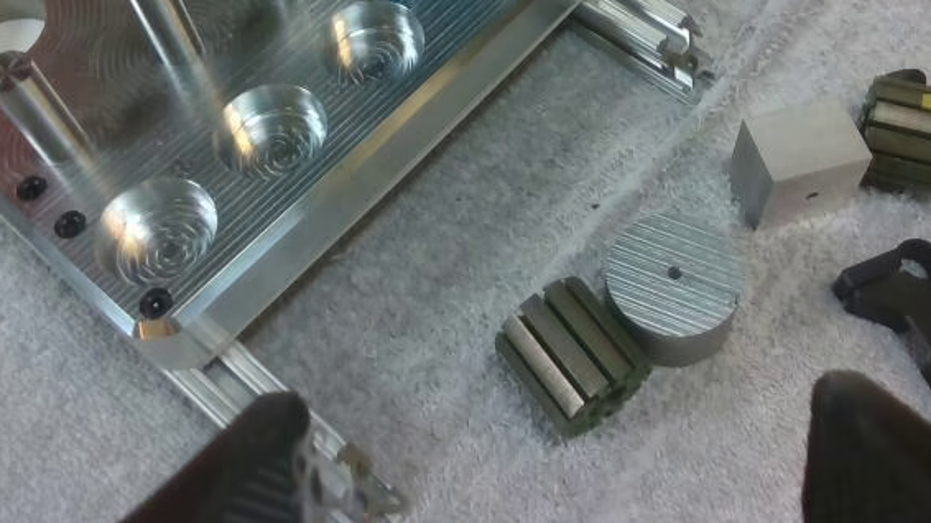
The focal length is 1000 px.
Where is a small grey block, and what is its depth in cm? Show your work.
Pixel: (800, 157)
Opposite edges: (730, 178), (866, 144)
Size in pixels = √((866 - 730)² + (178 - 144)²) = 140 px
Actual size ≈ 5.3 cm
Depth = focal length × actual size / size in pixels = 1000 × 5.3 / 140 = 37.9 cm
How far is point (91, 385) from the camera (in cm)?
36.0
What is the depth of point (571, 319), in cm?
33.2
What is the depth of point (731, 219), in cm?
39.0
